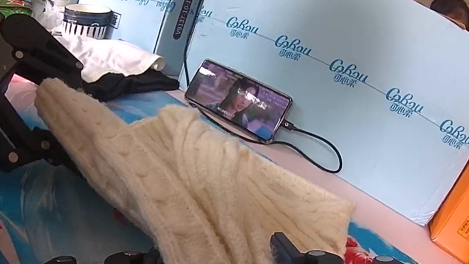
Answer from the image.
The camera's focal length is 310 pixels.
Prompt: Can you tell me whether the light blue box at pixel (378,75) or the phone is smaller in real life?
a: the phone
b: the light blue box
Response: a

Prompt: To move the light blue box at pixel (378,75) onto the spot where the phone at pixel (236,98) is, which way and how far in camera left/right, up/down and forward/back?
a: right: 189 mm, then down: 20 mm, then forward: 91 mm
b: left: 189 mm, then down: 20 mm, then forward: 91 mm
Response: b

